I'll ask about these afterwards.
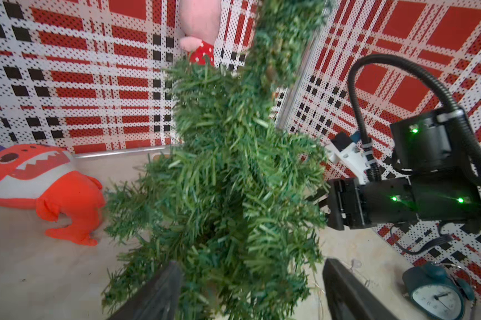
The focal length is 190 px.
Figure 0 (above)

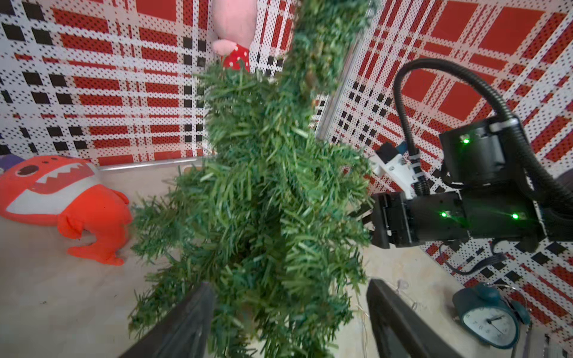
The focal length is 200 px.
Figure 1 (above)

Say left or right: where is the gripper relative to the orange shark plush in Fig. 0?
Right.
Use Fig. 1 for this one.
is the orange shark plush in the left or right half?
Left.
